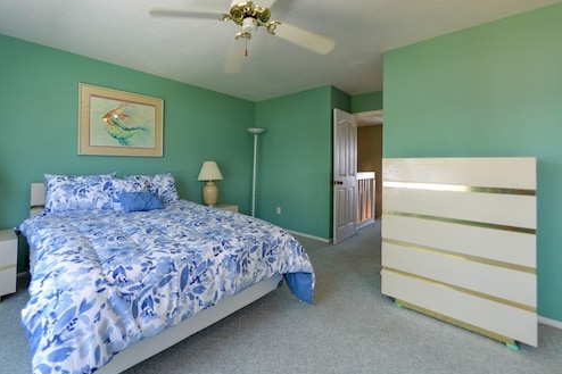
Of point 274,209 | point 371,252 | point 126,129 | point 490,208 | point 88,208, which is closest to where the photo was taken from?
point 490,208

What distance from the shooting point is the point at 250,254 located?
5.98 feet

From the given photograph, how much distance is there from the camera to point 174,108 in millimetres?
3527

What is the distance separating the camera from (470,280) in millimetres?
2083

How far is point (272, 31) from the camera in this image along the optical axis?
167 cm

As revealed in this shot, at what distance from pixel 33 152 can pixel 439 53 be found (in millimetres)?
4225

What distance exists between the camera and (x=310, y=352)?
174cm

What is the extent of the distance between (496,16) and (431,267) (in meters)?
2.12

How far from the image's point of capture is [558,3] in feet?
6.77

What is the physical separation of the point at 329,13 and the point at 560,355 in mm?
2873

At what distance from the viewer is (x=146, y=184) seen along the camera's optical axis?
2.86 meters

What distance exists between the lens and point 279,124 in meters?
4.52

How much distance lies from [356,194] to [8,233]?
15.3ft

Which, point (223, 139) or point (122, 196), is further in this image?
point (223, 139)

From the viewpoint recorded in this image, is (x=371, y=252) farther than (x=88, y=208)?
Yes

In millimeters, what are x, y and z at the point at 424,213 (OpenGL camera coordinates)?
(1147, -198, -2242)

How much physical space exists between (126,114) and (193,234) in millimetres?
2277

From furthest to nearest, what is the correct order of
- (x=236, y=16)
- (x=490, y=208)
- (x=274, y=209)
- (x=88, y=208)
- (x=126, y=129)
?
(x=274, y=209) → (x=126, y=129) → (x=88, y=208) → (x=490, y=208) → (x=236, y=16)

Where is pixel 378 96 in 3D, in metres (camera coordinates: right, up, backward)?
(1.52, 1.50, -4.18)

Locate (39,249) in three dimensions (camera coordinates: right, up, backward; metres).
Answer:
(-1.53, -0.39, -1.43)

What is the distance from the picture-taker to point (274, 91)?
164 inches

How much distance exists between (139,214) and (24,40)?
2.18 meters

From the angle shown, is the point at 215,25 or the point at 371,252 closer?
the point at 215,25
